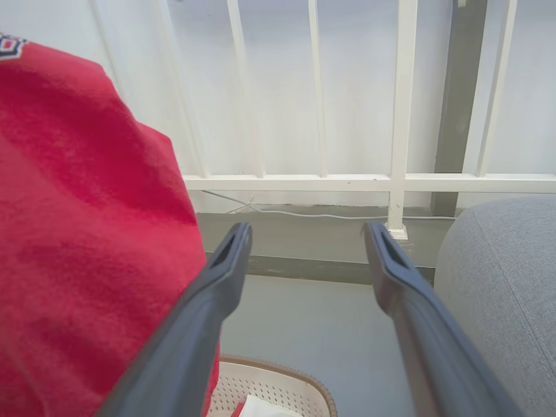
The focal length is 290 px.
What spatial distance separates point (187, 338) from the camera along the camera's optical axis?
0.216 ft

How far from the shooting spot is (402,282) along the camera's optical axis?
7.8 cm

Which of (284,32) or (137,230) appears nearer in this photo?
(137,230)

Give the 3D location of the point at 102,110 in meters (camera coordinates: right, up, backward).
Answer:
(-0.084, 0.047, -0.139)

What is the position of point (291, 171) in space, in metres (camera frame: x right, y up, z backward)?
(0.052, 0.141, -1.075)

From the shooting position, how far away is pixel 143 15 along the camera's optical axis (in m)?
0.817

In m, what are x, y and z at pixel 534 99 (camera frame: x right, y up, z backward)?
(0.717, 0.307, -0.725)

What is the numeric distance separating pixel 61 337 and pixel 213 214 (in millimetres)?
996

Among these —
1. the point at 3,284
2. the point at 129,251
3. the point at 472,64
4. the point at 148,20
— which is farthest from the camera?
the point at 148,20

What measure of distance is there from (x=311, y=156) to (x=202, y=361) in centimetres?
99.4

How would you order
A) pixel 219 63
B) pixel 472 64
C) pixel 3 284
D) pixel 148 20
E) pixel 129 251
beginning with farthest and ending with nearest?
pixel 219 63 > pixel 148 20 > pixel 472 64 > pixel 129 251 > pixel 3 284

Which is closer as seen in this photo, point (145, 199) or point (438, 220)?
point (145, 199)

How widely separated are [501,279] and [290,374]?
1.044 feet

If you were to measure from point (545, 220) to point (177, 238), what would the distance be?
0.450m

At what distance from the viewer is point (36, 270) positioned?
0.412ft

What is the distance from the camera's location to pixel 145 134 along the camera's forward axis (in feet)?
0.516

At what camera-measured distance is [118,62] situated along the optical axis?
81.8cm

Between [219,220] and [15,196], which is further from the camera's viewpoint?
[219,220]

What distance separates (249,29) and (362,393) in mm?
1009

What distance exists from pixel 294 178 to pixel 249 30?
0.495m

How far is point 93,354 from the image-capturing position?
14.1cm

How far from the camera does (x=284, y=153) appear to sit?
1.054m

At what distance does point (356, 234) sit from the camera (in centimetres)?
83.9
